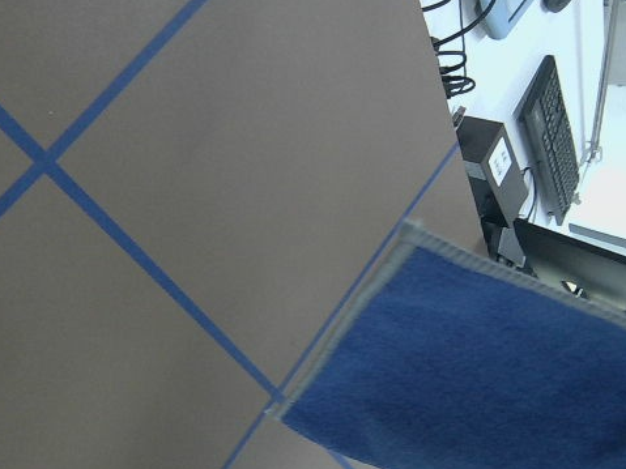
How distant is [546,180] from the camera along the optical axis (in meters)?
1.34

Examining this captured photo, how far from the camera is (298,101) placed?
559mm

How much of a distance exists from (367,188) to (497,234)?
0.53 metres

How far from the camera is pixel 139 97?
430mm

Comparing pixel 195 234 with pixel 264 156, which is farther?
pixel 264 156

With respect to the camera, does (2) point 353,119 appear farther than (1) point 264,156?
Yes

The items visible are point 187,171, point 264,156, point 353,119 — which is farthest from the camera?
point 353,119

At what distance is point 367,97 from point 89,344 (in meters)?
0.37

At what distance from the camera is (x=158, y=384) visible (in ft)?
1.75

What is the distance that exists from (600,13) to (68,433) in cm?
133.0

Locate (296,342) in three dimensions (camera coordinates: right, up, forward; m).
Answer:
(-0.019, -0.120, 0.677)

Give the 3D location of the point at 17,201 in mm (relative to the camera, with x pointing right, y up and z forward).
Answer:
(-193, 21, 386)

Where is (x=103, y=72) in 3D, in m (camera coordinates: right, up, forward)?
(-0.142, 0.110, 0.404)

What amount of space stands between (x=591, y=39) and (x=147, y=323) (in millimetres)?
1212

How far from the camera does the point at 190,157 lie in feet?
1.58

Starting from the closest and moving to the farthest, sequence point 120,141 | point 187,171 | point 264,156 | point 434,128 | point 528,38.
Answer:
1. point 120,141
2. point 187,171
3. point 264,156
4. point 434,128
5. point 528,38

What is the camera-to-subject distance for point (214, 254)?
1.768 feet

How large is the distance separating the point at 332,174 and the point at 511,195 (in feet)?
1.89

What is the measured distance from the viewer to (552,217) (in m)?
1.47

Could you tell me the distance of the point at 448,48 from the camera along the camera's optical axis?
0.90 metres

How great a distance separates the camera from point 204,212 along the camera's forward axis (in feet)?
1.69

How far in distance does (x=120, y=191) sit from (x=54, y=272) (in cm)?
7.5

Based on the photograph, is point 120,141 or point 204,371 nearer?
point 120,141
